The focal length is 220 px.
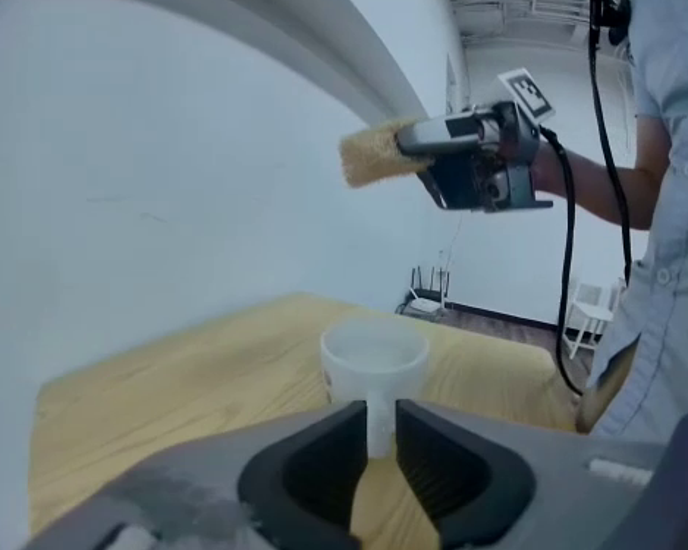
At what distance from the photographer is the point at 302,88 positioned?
1.701 feet

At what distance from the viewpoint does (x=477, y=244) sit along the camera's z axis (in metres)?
2.30

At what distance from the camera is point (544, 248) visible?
192.9cm

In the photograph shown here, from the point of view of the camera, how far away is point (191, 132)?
1.103 feet

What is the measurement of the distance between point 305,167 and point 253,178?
0.607ft

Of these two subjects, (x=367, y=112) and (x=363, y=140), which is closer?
(x=363, y=140)

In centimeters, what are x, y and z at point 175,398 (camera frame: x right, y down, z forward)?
(-20.8, 14.5, 21.7)

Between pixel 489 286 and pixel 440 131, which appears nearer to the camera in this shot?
pixel 440 131

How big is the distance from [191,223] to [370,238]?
2.519ft

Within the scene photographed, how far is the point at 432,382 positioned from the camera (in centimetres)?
24.3

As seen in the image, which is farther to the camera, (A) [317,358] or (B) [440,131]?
(A) [317,358]

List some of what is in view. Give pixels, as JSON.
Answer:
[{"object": "handle", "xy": [379, 426]}]

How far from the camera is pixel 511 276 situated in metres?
2.16

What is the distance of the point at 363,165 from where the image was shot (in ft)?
0.65

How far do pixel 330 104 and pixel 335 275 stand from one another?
582mm

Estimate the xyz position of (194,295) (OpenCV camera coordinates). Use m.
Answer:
(-0.296, 0.038, 0.401)

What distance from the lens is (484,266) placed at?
2293 millimetres

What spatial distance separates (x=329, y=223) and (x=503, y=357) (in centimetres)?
62.9
